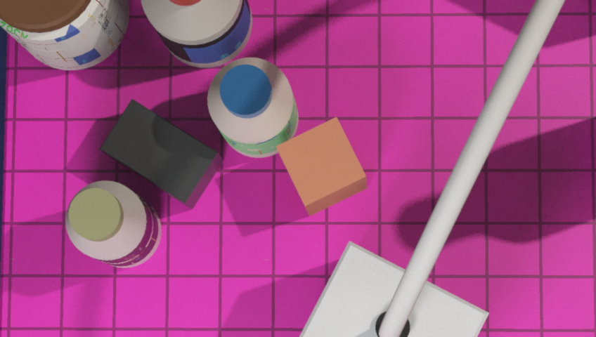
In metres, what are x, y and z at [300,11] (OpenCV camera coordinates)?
(0.002, -0.102, 1.071)

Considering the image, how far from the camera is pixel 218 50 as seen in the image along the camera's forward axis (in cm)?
102.6

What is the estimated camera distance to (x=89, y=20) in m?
0.977

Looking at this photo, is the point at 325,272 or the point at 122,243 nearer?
the point at 122,243

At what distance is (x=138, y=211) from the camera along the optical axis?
97.5 centimetres

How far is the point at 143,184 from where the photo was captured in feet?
3.483

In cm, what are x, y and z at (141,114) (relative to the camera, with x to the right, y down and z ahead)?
(-9.8, -3.4, 102.6)

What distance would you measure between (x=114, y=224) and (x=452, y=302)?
7.81 inches

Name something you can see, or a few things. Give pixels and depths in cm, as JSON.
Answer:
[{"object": "block", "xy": [322, 166], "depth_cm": 99.3}]

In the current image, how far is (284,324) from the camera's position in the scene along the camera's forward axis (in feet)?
3.431

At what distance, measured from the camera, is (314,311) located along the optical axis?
3.080 ft

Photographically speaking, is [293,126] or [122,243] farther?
[293,126]

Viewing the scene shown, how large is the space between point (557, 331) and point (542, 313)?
0.015 meters

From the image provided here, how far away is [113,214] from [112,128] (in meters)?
0.098

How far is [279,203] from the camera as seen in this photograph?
105.6 centimetres

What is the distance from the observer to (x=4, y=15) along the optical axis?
3.135ft

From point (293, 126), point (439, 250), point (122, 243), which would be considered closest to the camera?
point (439, 250)

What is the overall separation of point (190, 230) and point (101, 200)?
0.396 ft
